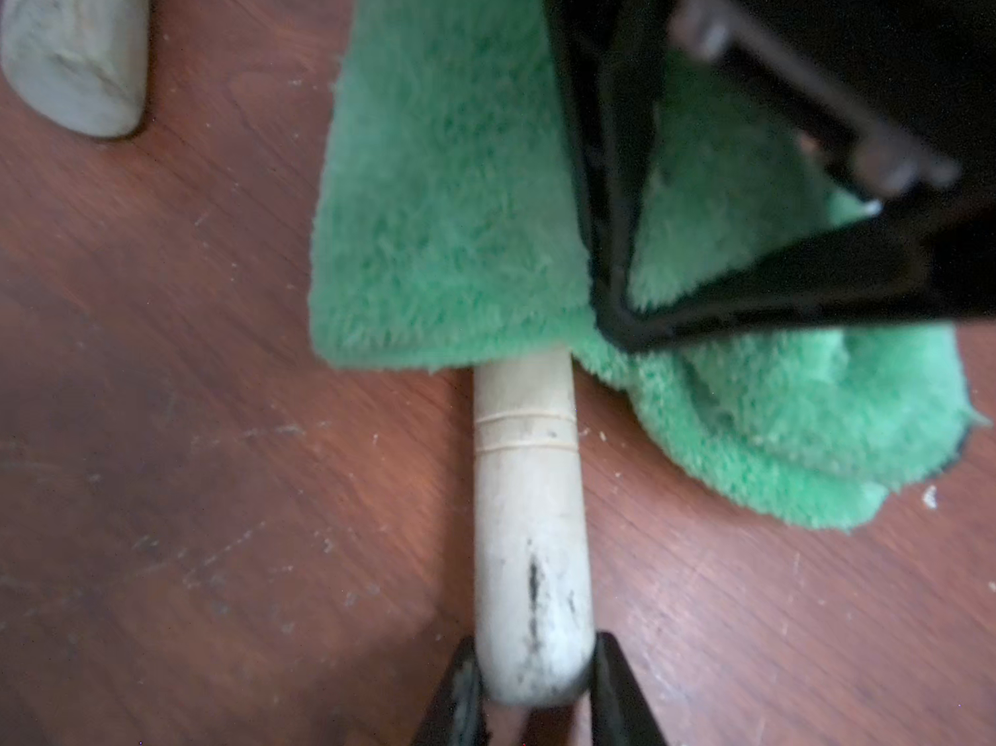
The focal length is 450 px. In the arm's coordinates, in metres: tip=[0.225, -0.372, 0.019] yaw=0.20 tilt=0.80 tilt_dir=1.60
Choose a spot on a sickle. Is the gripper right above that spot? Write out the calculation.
Sickle: at (528, 524)
Where the gripper would land: (539, 648)
Offset right in the image ≈ -0.004 m
Offset up in the image ≈ 0.023 m
Image right, in the arm's axes = (cos(yaw), sin(yaw)) = (cos(0.20), sin(0.20)) = (0.980, 0.199)
Image up, in the arm's axes = (-sin(yaw), cos(yaw)) = (-0.199, 0.980)
Move = offset right · image right + offset up · image up = -0.004 · (0.980, 0.199) + 0.023 · (-0.199, 0.980) = (-0.008, 0.022) m
Target = tip + move = (0.225, -0.372) + (-0.008, 0.022) = (0.217, -0.350) m
Length of the move = √((-0.008)² + 0.022²) = 0.023 m
Lined up (within 0.02 m)? 0.023 ≥ 0.02, so no
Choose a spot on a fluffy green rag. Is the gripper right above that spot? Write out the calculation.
Fluffy green rag: at (451, 213)
Where the gripper would land: (539, 648)
Offset right in the image ≈ -0.022 m
Offset up in the image ≈ 0.072 m
Image right, in the arm's axes = (cos(yaw), sin(yaw)) = (cos(0.20), sin(0.20)) = (0.980, 0.199)
Image up, in the arm's axes = (-sin(yaw), cos(yaw)) = (-0.199, 0.980)
Move = offset right · image right + offset up · image up = -0.022 · (0.980, 0.199) + 0.072 · (-0.199, 0.980) = (-0.036, 0.066) m
Target = tip + move = (0.225, -0.372) + (-0.036, 0.066) = (0.189, -0.306) m
Length of the move = √((-0.036)² + 0.066²) = 0.075 m
Lined up (within 0.02 m)? 0.075 ≥ 0.02, so no
